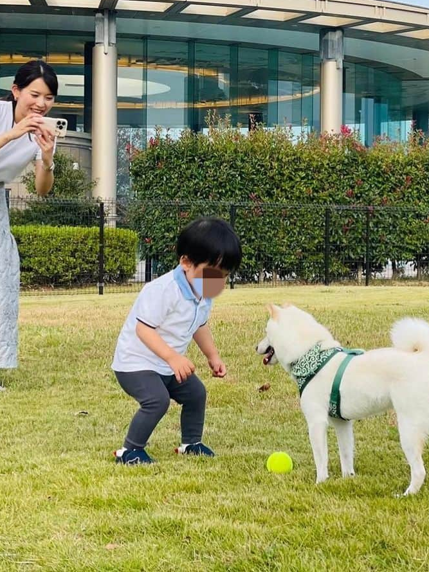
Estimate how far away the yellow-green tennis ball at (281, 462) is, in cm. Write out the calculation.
Opposite edges: (265, 464), (293, 464)
True span ≈ 14.2 cm
Span in pixels = 293 - 265 = 28 px
Focal length ≈ 850 px
Distance from the camera = focal length * true span / span in pixels = 850 * 14.2 / 28 = 431.1 cm
